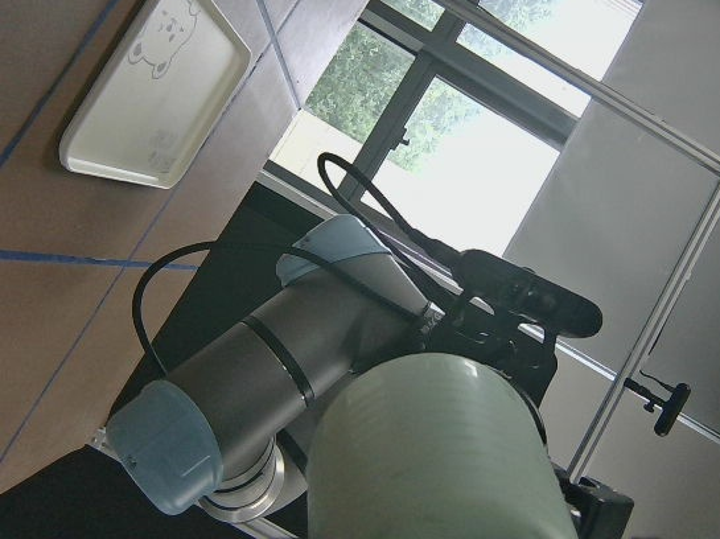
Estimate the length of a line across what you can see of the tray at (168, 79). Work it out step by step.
Physical size ≈ 22.4 cm
Edges: (108, 177), (216, 5)
Apparent size = √((216 − 108)² + (177 − 5)²) = 203 px
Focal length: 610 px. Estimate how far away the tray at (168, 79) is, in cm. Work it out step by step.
Distance from the camera = focal length × physical size / apparent size = 610 × 22.4 / 203 = 67.3 cm
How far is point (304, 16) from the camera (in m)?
1.02
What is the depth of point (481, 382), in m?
0.24
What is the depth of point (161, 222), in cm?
93.2
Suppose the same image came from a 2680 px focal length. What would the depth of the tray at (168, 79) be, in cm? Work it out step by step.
Distance from the camera = focal length × physical size / apparent size = 2680 × 22.4 / 203 = 295.7 cm
